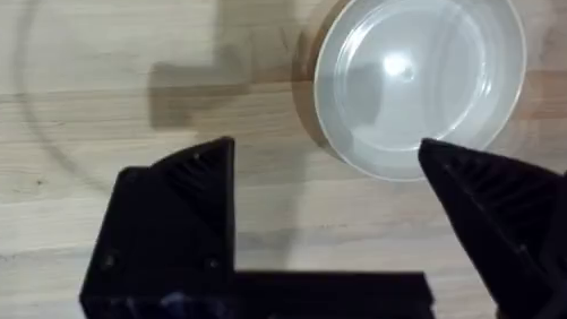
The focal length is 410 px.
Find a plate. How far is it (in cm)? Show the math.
Pixel: (419, 69)
Opposite edges: (316, 114), (522, 22)
Apparent span = √((522 − 316)² + (114 − 22)²) = 226 px
Real span ≈ 18.8 cm
Distance = focal length × real span / apparent span = 410 × 18.8 / 226 = 34.1 cm
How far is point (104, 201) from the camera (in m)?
0.351
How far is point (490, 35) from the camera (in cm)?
34.5
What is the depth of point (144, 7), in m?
0.312
